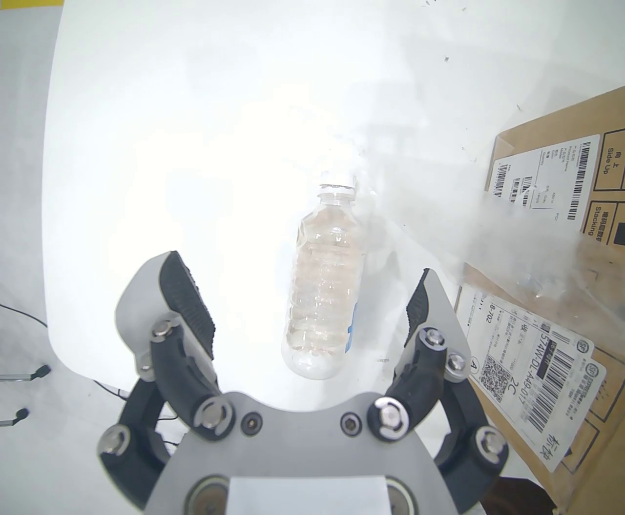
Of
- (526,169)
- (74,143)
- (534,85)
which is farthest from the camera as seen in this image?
(74,143)

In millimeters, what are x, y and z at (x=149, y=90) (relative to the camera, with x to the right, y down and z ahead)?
(-153, -166, 217)

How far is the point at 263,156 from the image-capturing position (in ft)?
0.742

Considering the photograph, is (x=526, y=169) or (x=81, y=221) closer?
(x=526, y=169)

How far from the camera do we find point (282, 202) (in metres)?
0.235

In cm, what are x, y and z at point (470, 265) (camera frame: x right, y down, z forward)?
(16.6, 0.6, 22.8)

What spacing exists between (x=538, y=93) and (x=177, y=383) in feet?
1.139

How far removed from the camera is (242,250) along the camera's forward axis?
249mm

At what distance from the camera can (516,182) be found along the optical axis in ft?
0.586

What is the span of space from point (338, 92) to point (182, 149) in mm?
161

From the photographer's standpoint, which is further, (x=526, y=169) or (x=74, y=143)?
(x=74, y=143)

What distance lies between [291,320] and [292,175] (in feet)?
0.454

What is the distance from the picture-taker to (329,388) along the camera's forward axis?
0.280 m

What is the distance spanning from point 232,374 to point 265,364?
4.5 cm

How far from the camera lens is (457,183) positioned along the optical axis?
0.219 meters

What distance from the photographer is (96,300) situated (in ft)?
0.905

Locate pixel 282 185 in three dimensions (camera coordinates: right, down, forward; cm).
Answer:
(-2.2, -7.3, 23.1)

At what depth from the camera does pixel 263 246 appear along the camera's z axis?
24.6 cm

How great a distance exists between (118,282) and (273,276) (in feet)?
0.620

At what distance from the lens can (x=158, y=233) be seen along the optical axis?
25.1 cm

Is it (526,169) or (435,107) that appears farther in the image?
(435,107)

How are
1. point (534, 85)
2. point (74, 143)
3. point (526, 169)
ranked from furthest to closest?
1. point (74, 143)
2. point (534, 85)
3. point (526, 169)

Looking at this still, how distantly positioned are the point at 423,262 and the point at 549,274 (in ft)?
0.330
